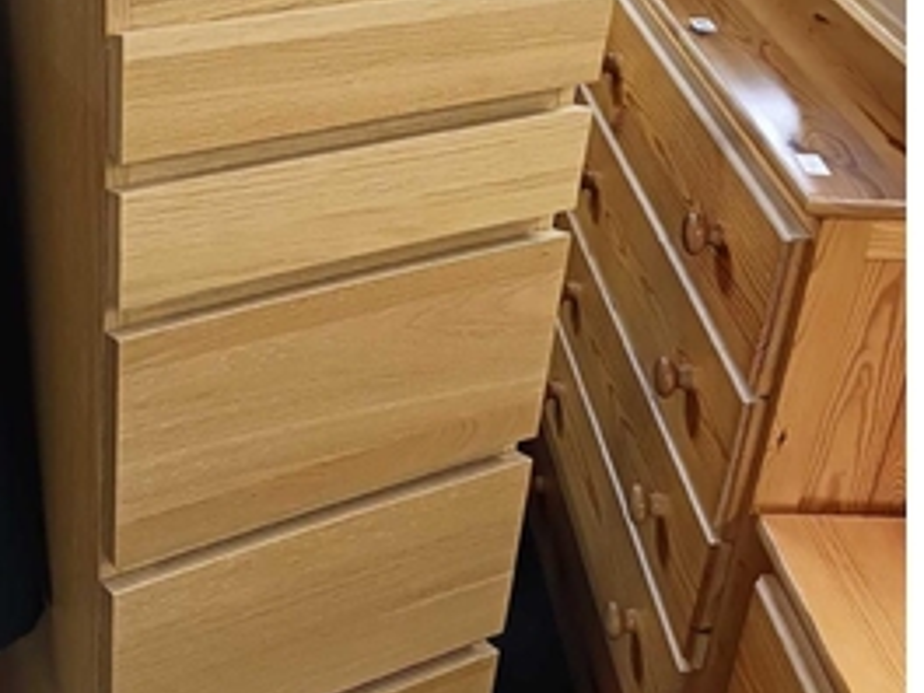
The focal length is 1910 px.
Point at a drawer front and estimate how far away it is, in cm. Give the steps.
Location: (351, 64)
Edges: (113, 106), (607, 22)
Apparent size = sqrt((607 - 113)**2 + (106 - 22)**2) = 501 px
Physical size ~ 35.8 cm
Depth = focal length * physical size / apparent size = 1910 * 35.8 / 501 = 136.5 cm
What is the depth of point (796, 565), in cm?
160.6
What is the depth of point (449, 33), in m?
1.401
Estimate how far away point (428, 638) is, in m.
1.684
